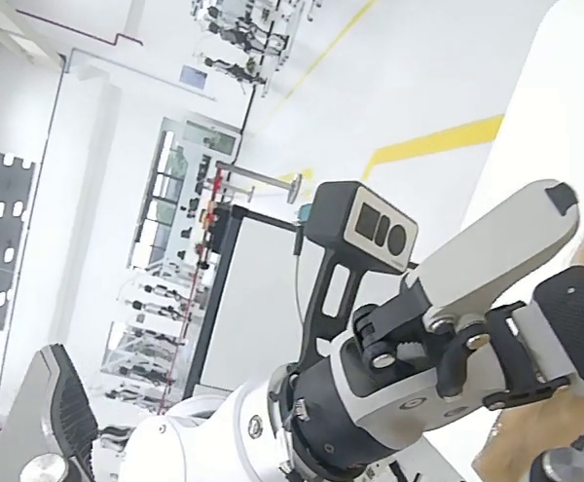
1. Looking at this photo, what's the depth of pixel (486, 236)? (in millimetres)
138 mm
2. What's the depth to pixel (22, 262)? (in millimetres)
5821 mm
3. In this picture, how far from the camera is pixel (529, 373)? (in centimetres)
20.7 cm
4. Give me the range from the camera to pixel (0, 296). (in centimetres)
582.0 cm
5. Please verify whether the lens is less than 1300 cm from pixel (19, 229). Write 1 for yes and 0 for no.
1
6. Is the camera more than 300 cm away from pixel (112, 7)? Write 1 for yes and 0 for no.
1
